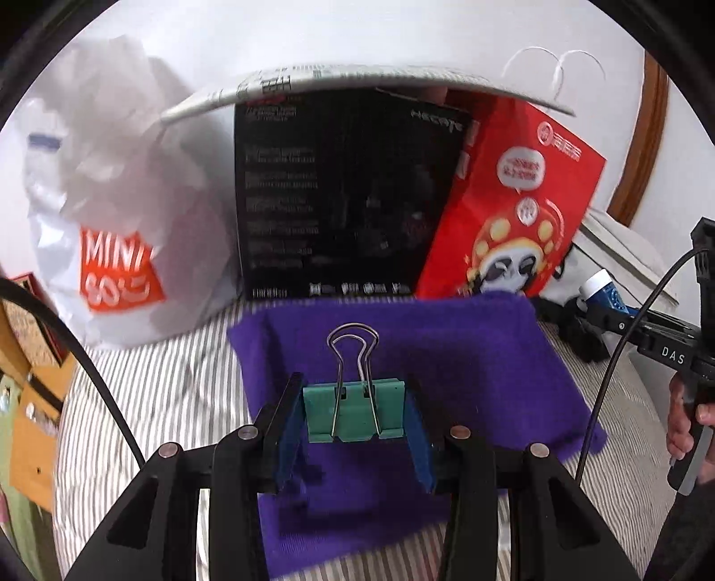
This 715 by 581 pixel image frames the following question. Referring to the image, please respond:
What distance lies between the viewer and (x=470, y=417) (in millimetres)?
230

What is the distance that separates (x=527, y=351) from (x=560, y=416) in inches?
3.79

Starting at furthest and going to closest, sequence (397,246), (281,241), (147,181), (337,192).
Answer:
(397,246) → (281,241) → (337,192) → (147,181)

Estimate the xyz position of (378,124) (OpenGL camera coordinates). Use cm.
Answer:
(2.3, 15.6, -19.2)

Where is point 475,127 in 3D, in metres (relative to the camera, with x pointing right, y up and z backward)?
(0.115, 0.169, -0.193)

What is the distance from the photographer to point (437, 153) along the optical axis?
0.22m

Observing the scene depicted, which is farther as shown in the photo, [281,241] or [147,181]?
[281,241]

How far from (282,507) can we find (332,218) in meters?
0.24

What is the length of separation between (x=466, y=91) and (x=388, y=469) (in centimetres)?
33.8

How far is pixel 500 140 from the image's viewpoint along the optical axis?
0.20 meters

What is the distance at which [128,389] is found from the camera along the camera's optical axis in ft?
0.65

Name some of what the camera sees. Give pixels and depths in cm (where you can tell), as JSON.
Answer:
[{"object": "white Miniso bag", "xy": [107, 250]}, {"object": "black box", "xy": [339, 201], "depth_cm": 24.0}, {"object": "green binder clip", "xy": [355, 414], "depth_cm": 10.6}, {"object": "purple towel", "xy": [469, 357], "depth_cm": 28.2}, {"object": "striped bed cover", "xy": [148, 402], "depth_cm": 19.6}]

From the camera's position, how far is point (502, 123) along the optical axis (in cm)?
18.3

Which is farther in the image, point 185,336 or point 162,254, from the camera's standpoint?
point 185,336

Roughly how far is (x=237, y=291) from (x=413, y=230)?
0.21 m

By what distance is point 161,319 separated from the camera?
21.2cm

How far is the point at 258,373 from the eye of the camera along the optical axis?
204mm

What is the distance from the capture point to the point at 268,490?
6.1cm
